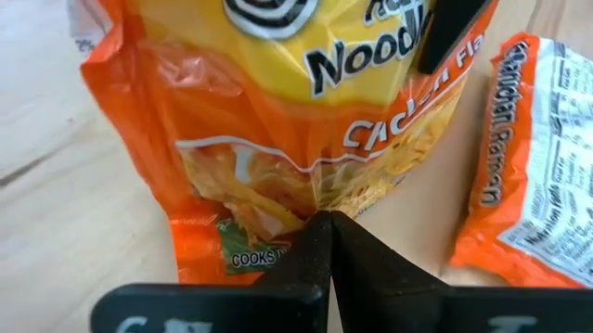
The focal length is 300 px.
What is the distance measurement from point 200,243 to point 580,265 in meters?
0.145

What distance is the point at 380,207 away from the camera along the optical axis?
130 millimetres

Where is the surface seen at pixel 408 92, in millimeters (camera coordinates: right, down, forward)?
(31, -21, 84)

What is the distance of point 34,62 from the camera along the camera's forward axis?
0.371 ft

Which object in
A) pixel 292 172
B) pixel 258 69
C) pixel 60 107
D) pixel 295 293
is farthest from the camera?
pixel 60 107

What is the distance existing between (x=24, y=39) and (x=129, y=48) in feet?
0.303

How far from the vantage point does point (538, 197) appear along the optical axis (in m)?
0.121

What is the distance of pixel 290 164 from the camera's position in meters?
0.080

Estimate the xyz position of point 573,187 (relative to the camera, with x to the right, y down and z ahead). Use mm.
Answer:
(116, 9, 123)

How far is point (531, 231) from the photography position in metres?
0.118

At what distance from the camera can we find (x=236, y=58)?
0.061m

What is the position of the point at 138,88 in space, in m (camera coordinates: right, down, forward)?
(-0.035, -0.017, 0.067)

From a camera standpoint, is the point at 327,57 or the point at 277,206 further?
the point at 277,206

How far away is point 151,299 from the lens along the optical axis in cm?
3.5

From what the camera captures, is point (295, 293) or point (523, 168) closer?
point (295, 293)

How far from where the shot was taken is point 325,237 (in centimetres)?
8.1

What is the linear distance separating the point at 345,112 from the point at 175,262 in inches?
2.95

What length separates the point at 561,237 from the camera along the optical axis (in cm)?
11.6

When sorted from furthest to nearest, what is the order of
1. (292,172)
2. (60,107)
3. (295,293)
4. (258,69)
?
1. (60,107)
2. (292,172)
3. (258,69)
4. (295,293)

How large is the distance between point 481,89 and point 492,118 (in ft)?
0.126

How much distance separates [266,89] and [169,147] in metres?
0.032

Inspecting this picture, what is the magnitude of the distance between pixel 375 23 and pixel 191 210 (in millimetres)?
73
